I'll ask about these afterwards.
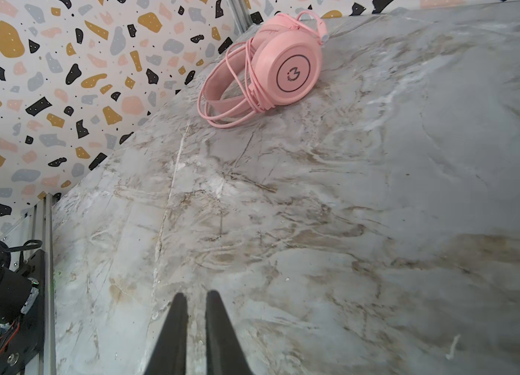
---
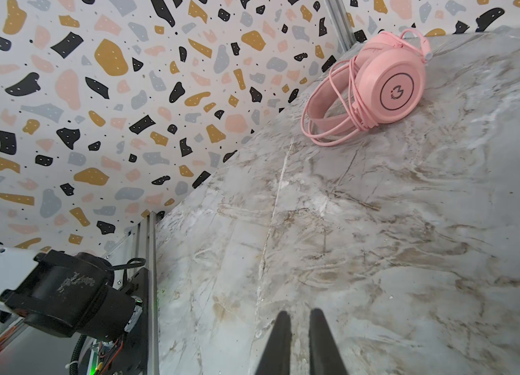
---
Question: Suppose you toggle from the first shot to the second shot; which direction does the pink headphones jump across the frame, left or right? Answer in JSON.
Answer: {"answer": "right"}

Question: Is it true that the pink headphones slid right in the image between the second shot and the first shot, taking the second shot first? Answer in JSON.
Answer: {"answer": "no"}

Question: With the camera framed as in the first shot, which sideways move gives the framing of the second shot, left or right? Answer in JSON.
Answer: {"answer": "left"}

